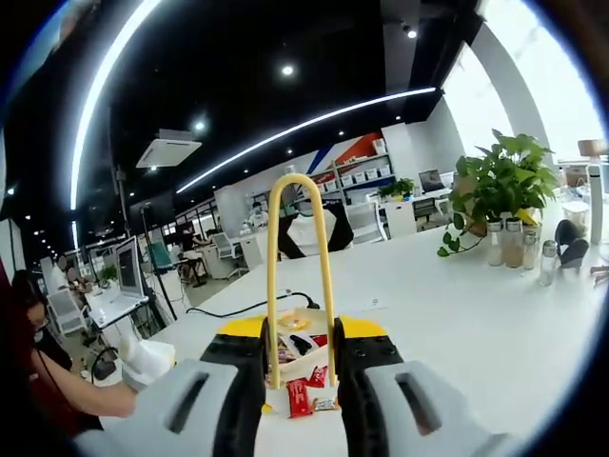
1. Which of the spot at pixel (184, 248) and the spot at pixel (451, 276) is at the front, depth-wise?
the spot at pixel (451, 276)
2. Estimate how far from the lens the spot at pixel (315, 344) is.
About 0.34 m.
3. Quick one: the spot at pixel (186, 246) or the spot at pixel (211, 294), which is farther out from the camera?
Farther: the spot at pixel (186, 246)
